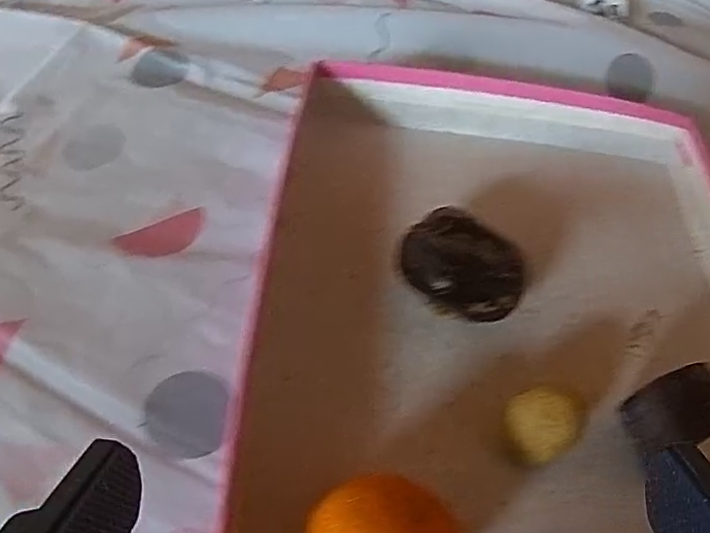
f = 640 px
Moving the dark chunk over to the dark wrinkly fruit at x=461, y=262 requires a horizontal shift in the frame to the left.
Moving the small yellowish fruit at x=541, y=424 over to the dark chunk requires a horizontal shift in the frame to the right.
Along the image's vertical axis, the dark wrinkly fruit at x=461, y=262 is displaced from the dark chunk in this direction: up.
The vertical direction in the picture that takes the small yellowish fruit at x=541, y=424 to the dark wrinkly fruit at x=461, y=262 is up.
